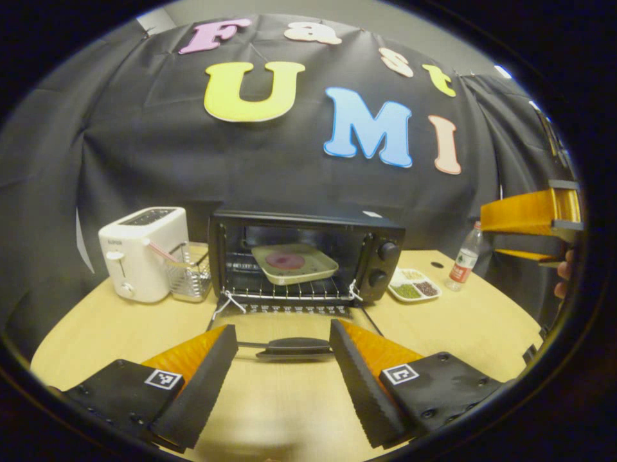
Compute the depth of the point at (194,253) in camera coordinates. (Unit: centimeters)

43.7 centimeters

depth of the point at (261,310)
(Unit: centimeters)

37.7 centimeters

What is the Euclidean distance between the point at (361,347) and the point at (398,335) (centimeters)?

30.7 centimeters

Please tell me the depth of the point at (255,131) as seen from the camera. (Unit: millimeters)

562 millimeters

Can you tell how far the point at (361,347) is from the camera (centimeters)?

10.2 centimeters

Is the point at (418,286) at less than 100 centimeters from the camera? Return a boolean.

true

